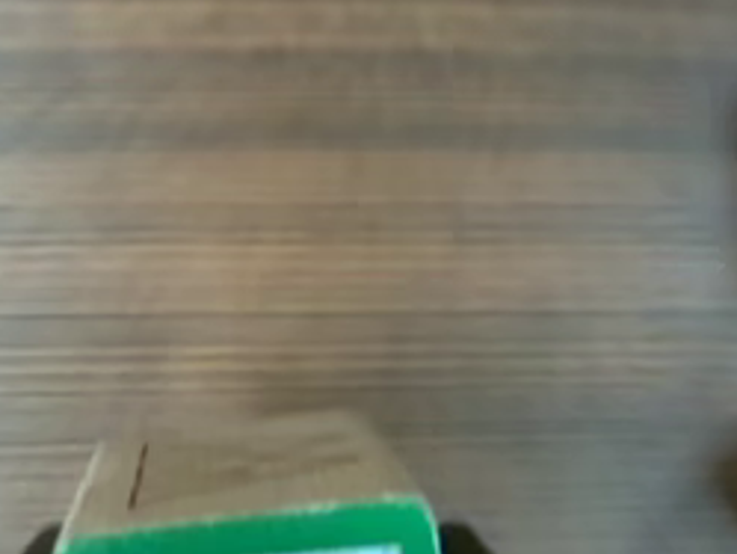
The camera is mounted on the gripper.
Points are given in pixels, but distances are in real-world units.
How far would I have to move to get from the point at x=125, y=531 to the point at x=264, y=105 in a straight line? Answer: 0.067 m.
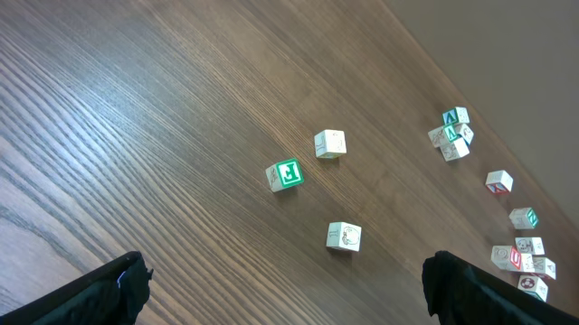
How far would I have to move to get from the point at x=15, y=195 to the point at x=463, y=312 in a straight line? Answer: 0.330 m.
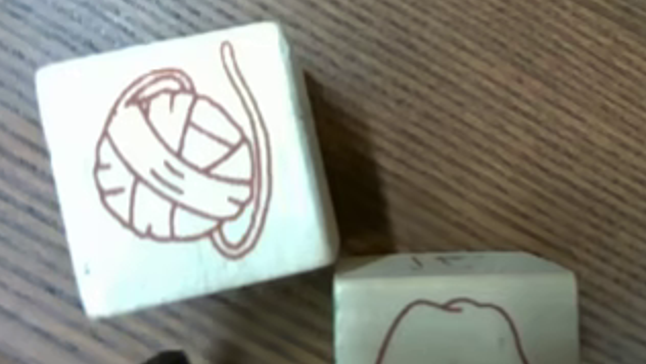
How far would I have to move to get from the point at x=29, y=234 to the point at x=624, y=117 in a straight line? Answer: 0.099 m.
